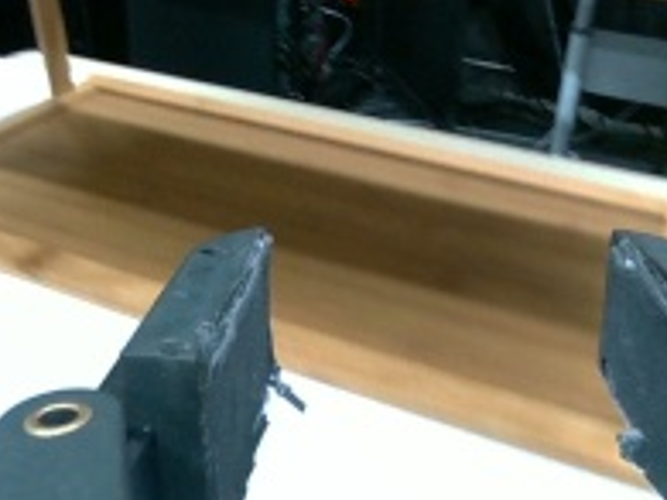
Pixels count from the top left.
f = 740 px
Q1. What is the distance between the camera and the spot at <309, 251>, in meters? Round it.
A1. 0.40

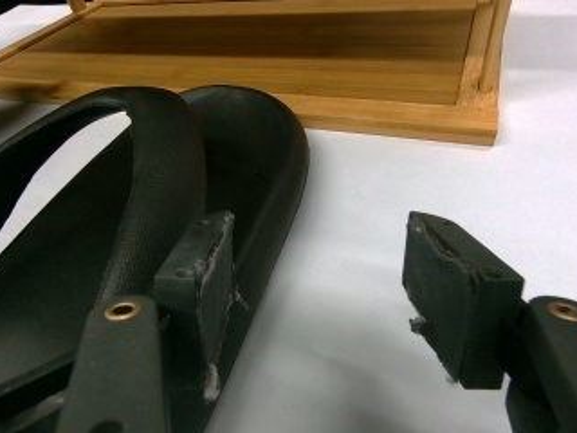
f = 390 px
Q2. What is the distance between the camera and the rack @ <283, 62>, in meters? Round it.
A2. 0.28

